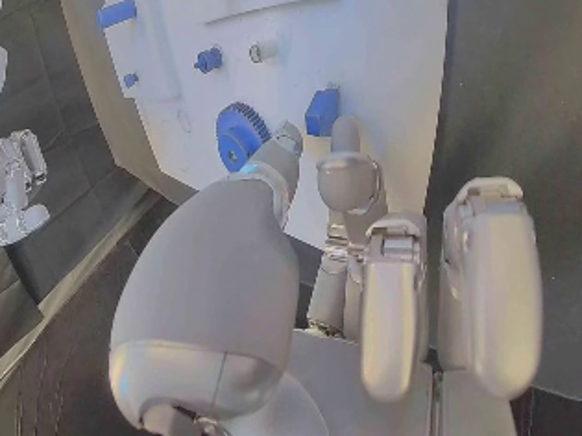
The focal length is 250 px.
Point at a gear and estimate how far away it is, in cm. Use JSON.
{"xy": [237, 133], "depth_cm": 19.0}
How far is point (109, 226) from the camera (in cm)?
118.4
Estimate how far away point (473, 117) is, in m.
0.11
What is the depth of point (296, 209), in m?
0.21
